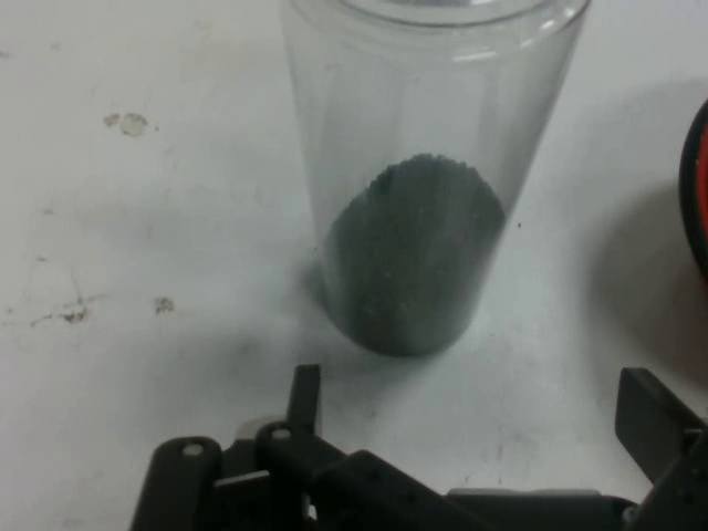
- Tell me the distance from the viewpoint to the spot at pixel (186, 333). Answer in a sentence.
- I'd say 264 mm.
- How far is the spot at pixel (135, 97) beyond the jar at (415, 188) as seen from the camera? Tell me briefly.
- 159 mm behind.
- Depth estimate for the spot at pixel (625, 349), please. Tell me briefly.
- Maybe 257 mm.
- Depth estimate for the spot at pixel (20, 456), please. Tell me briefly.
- Close to 244 mm.
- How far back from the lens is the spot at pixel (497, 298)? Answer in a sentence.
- The spot at pixel (497, 298) sits about 268 mm away.
